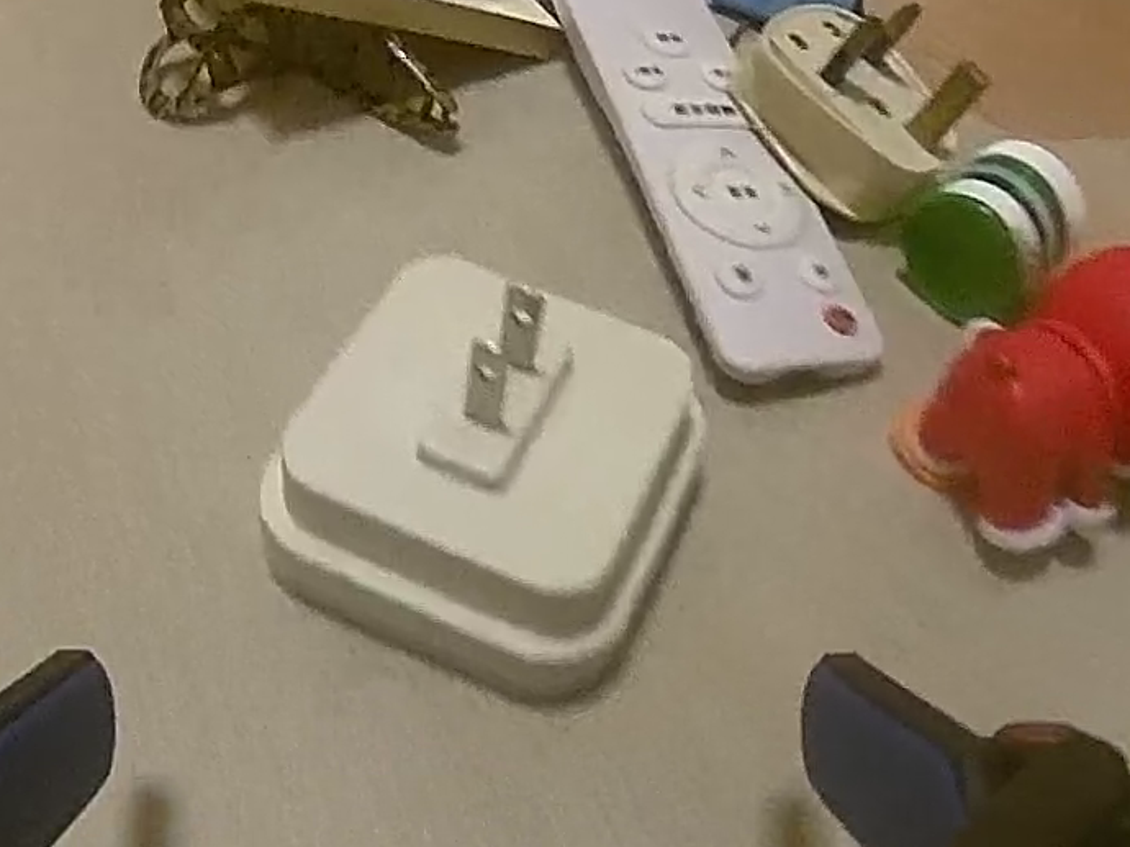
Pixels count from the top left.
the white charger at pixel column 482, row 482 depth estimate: 18.4 cm.
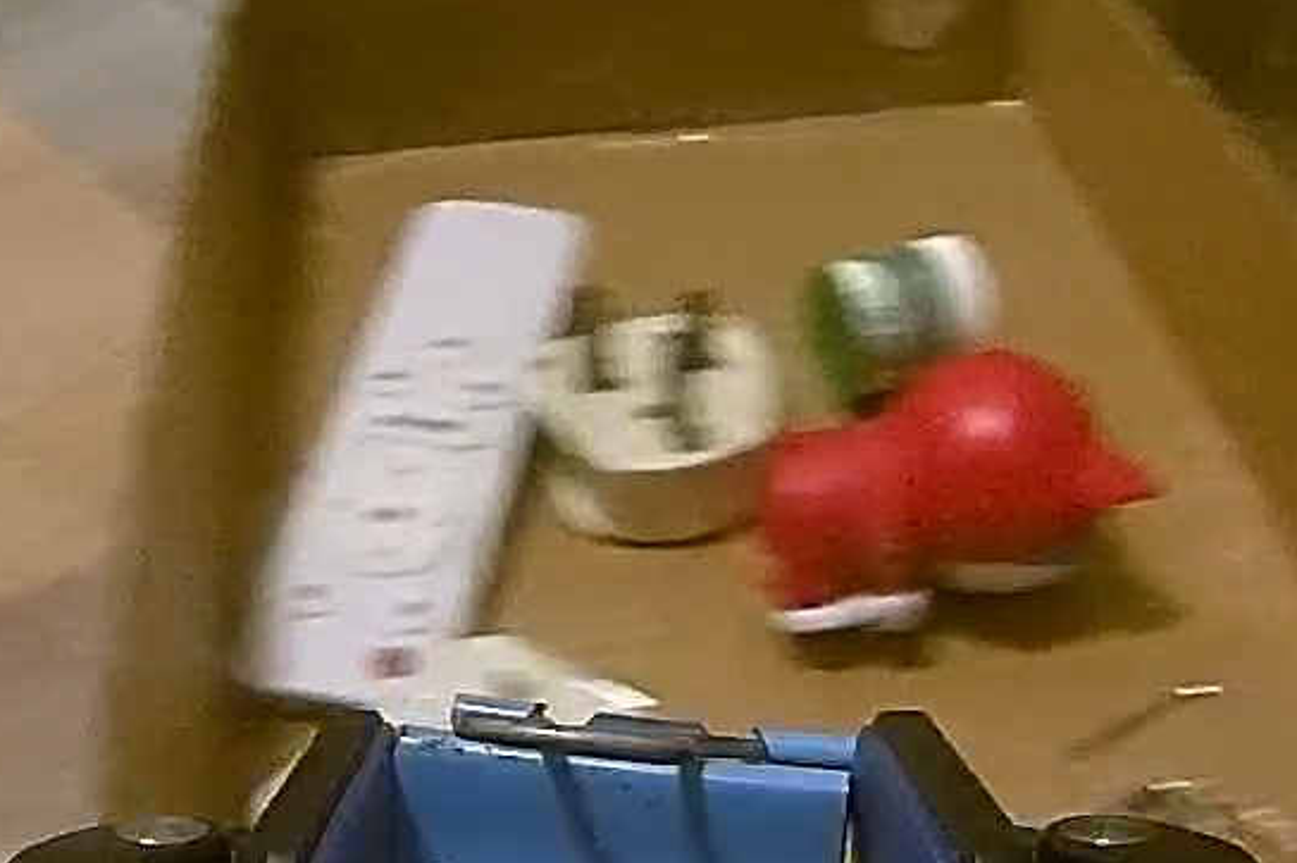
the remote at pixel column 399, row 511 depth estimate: 34.1 cm.
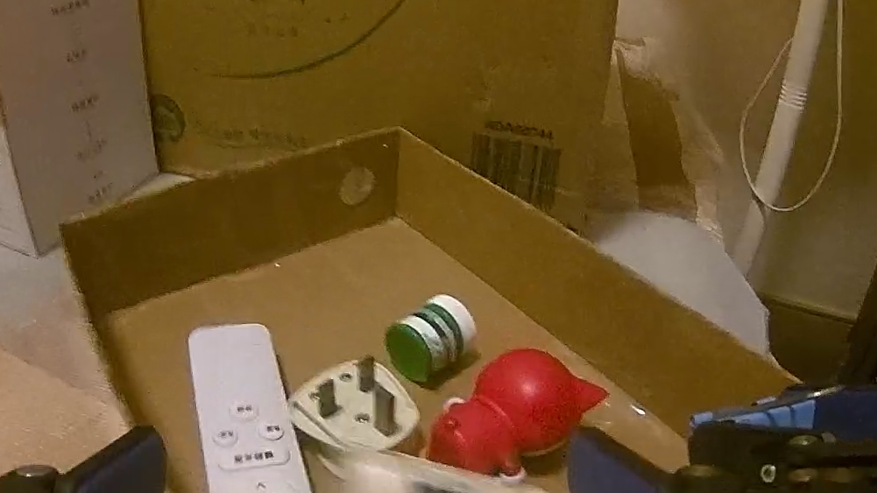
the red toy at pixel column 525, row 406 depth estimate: 24.5 cm.
